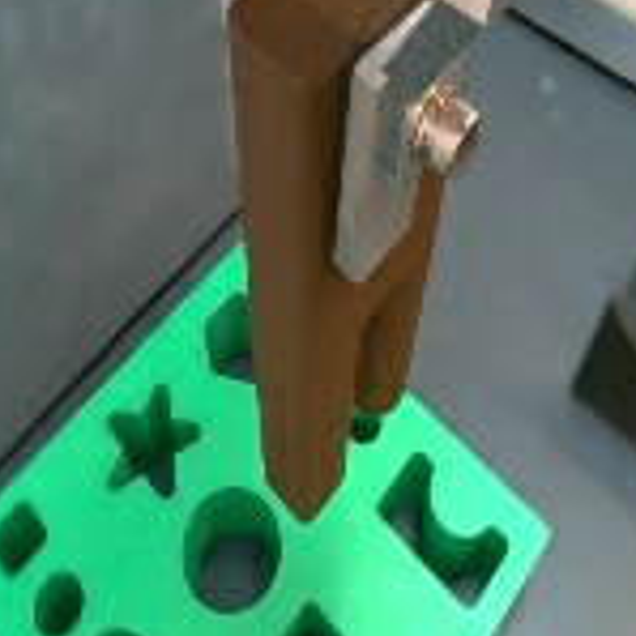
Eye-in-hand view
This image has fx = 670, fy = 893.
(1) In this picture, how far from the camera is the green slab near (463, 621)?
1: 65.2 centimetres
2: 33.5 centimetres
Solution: 2: 33.5 centimetres
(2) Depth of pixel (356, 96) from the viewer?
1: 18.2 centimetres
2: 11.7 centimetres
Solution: 2: 11.7 centimetres
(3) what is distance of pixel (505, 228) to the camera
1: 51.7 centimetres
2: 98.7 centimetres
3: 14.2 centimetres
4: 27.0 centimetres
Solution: 1: 51.7 centimetres
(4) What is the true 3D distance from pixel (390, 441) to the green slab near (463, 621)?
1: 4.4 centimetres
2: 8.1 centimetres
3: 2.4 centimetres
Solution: 2: 8.1 centimetres
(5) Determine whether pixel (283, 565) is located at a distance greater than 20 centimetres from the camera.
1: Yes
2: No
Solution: 1: Yes
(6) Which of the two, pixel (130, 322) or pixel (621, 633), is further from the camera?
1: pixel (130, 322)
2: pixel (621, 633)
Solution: 1: pixel (130, 322)
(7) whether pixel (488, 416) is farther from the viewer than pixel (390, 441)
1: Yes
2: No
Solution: 1: Yes
